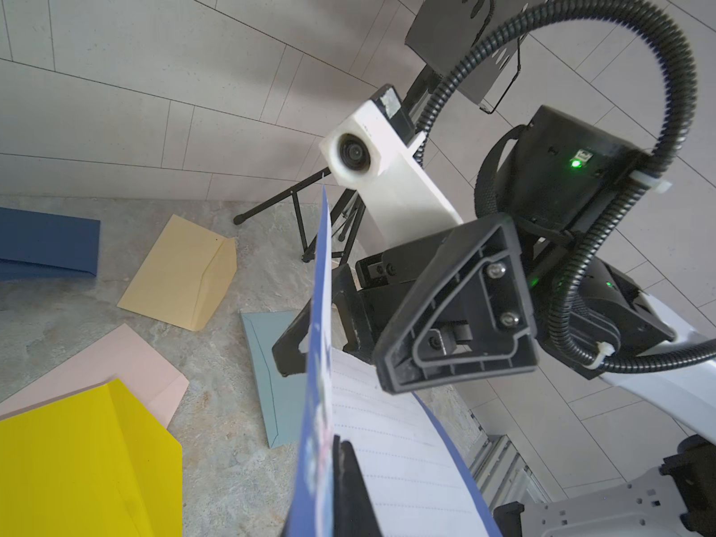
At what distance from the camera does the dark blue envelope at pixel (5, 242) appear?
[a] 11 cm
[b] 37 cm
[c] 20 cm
b
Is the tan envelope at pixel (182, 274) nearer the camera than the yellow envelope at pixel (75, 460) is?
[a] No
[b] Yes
a
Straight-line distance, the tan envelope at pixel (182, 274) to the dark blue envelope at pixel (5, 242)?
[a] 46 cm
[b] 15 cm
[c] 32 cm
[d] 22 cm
d
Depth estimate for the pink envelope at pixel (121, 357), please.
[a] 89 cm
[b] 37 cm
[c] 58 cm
b
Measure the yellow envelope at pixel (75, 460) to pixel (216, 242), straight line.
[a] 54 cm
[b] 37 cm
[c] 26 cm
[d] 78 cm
b
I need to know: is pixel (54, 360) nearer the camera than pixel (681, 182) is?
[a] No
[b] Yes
b
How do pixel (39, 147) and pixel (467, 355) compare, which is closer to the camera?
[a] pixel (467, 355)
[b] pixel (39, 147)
a
